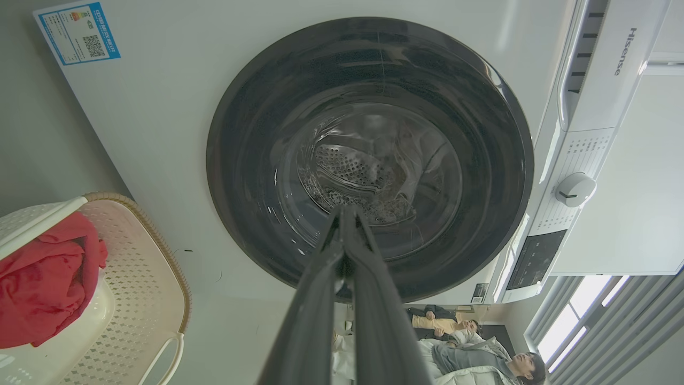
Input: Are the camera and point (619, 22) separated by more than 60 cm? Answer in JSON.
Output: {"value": false}
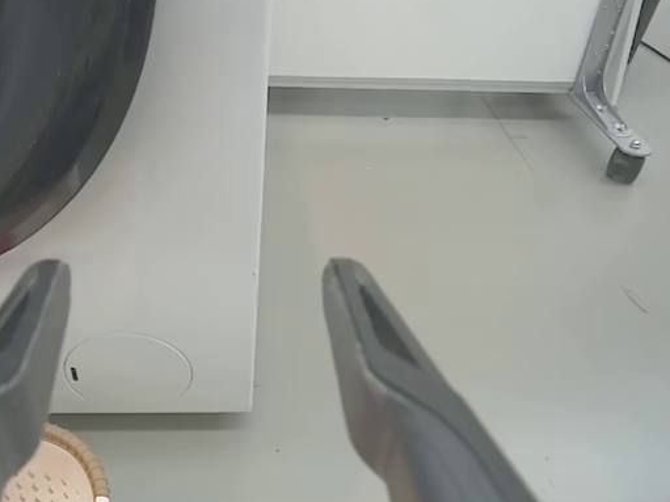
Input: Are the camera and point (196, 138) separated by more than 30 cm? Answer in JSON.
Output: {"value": true}
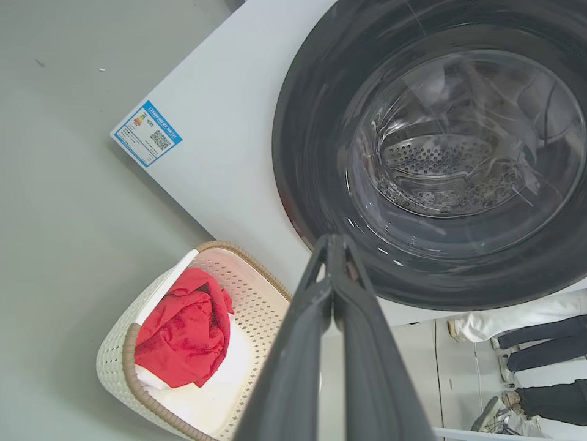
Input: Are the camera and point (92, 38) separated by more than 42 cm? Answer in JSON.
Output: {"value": true}
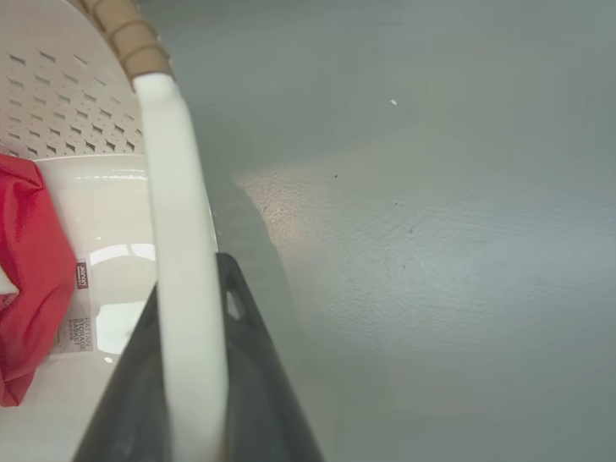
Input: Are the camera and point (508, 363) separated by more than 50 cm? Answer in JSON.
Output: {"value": false}
